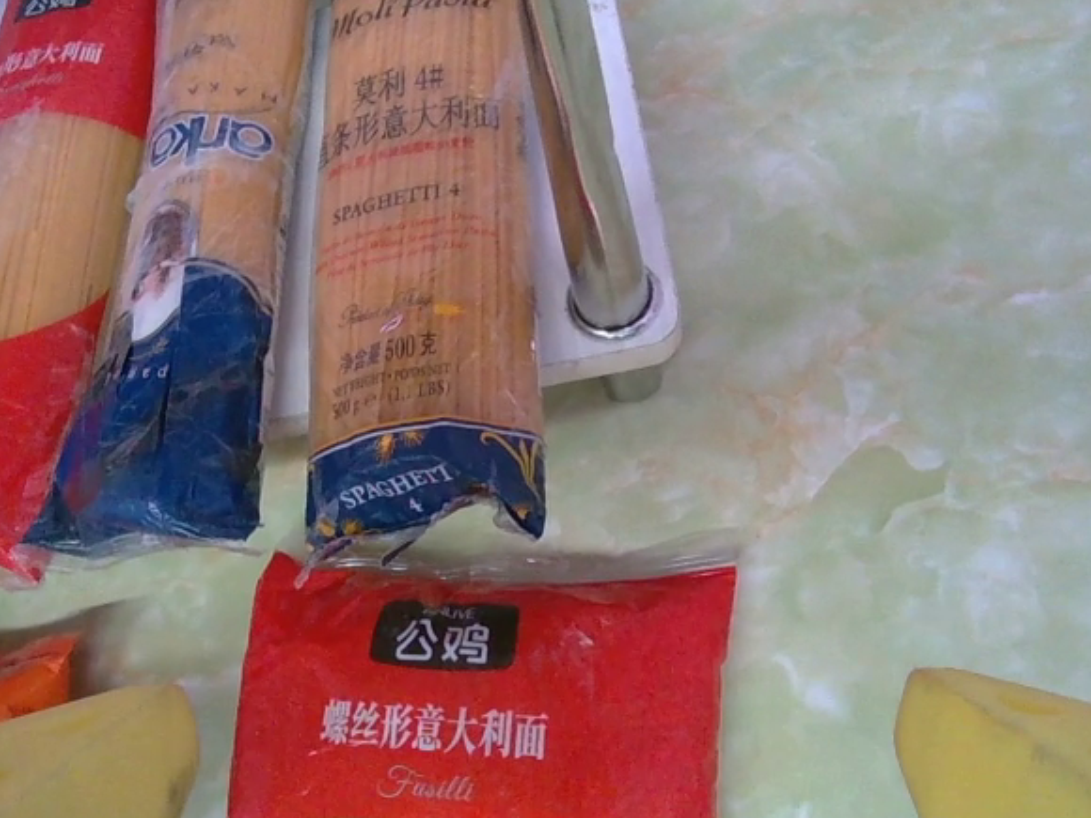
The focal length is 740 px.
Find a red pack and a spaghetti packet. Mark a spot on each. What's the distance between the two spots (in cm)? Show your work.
Red pack: at (516, 717), depth ≈ 22.8 cm
Spaghetti packet: at (23, 275), depth ≈ 26.7 cm
Offset across the image ≈ 23.4 cm
Depth offset = 26.7 - 22.8 = 3.9 cm
Distance = √(offset across the image² + depth offset²) = √(23.4² + 3.9²) = 23.7 cm
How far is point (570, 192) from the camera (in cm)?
17.5
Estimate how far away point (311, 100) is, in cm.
29.3
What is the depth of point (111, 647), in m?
0.317
